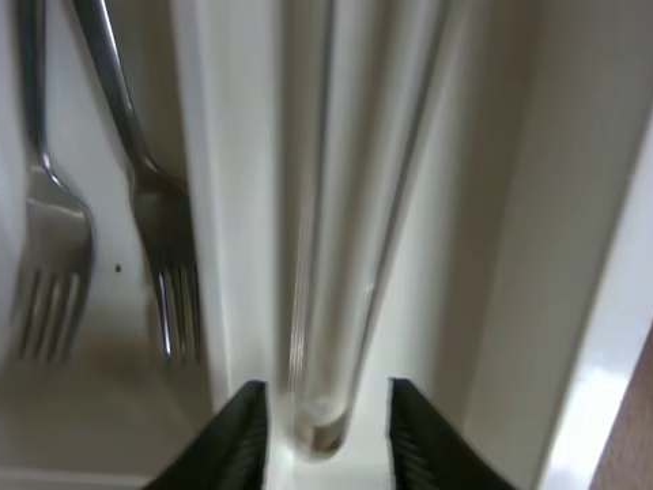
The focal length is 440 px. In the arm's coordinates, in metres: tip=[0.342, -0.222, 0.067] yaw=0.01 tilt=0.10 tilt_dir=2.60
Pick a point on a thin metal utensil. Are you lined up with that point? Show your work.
Thin metal utensil: at (159, 195)
Going straight down, the gripper lands at: (346, 269)
Error right in the picture ≈ -0.064 m
Error up in the picture ≈ 0.025 m
Picture right, in the arm's axes = (cos(yaw), sin(yaw)) = (cos(0.01), sin(0.01)) = (1.000, 0.010)
Picture up, in the arm's axes = (-sin(yaw), cos(yaw)) = (-0.010, 1.000)
Move = error right · picture right + error up · picture up = -0.064 · (1.000, 0.010) + 0.025 · (-0.010, 1.000) = (-0.064, 0.024) m
New position = tip + move = (0.342, -0.222) + (-0.064, 0.024) = (0.278, -0.198) m
Distance to move = √((-0.064)² + 0.024²) = 0.068 m
Lined up (within 0.02 m)? 0.068 ≥ 0.02, so no
